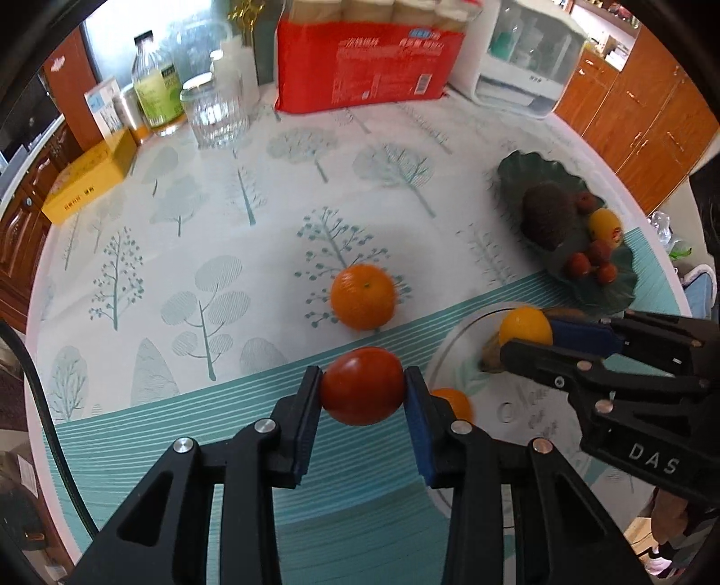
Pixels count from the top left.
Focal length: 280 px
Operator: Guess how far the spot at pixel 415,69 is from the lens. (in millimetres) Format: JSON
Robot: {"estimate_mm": 292}
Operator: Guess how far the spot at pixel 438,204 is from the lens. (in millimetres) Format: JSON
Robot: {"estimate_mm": 261}
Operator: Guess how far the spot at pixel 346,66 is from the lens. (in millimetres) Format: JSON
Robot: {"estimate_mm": 256}
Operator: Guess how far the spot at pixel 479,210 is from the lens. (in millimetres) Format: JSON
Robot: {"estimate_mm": 263}
